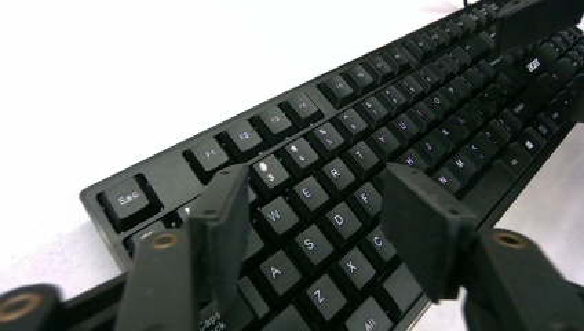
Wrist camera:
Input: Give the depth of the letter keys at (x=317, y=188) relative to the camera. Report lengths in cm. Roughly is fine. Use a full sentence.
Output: The letter keys at (x=317, y=188) is at a depth of 14 cm.
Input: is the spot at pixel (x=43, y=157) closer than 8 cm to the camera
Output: no
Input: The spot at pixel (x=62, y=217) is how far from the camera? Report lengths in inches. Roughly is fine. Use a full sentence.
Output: The depth of the spot at pixel (x=62, y=217) is 5 in.
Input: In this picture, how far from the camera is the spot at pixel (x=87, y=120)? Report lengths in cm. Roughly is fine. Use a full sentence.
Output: In camera coordinates, the spot at pixel (x=87, y=120) has a depth of 15 cm.
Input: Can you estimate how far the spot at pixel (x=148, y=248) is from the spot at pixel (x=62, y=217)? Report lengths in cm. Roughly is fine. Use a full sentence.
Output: The distance of the spot at pixel (x=62, y=217) from the spot at pixel (x=148, y=248) is about 9 cm.
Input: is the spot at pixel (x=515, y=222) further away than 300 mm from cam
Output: no
